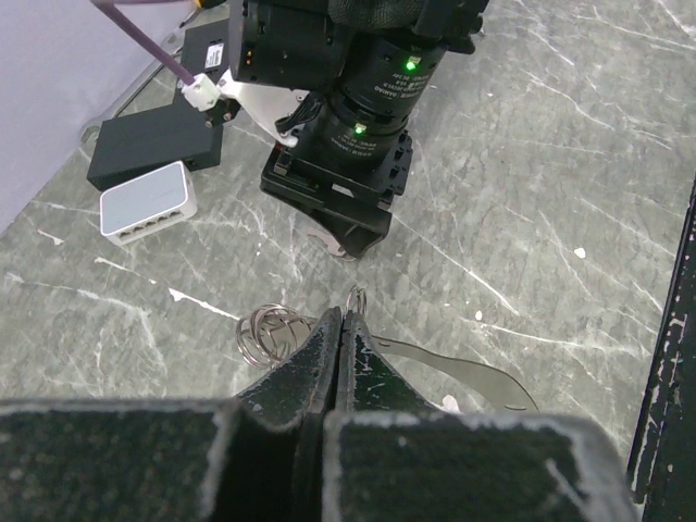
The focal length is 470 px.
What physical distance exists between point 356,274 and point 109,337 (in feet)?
0.840

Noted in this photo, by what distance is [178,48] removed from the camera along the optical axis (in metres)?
0.697

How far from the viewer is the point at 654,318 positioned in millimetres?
362

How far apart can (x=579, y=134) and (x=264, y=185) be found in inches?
12.91

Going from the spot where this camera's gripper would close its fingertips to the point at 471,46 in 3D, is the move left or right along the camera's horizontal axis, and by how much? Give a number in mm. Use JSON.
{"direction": "right", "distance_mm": 71}

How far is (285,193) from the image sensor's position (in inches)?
13.57

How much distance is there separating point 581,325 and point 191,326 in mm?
351

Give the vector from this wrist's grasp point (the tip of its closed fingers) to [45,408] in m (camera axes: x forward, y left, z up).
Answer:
(-0.114, 0.022, 0.007)

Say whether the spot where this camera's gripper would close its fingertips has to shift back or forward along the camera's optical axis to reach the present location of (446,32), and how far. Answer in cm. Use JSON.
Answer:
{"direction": "forward", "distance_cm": 8.9}

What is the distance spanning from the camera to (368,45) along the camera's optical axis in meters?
0.255

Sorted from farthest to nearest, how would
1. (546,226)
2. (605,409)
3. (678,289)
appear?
(546,226) → (678,289) → (605,409)

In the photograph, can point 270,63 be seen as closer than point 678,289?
Yes

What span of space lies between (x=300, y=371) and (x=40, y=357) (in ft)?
1.631

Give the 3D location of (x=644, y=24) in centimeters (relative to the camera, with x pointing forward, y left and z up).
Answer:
(52.0, -33.9, 27.0)

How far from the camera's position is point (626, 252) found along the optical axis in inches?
15.47

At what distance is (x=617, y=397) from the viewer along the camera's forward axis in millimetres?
340

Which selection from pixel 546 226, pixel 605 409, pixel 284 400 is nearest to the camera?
pixel 284 400

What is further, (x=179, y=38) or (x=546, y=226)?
(x=179, y=38)

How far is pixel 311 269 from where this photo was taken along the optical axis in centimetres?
45.9

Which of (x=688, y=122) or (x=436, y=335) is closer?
(x=436, y=335)

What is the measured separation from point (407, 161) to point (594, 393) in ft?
0.745

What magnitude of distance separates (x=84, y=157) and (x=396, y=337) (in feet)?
1.617

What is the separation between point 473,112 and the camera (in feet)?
1.677

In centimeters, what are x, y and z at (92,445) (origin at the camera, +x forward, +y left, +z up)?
(3.3, 1.8, -1.3)

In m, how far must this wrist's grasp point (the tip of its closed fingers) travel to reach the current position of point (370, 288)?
0.286

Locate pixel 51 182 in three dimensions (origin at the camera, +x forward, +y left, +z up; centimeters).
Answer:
(61.8, 38.3, 10.2)

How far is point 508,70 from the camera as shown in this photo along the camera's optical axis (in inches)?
20.94
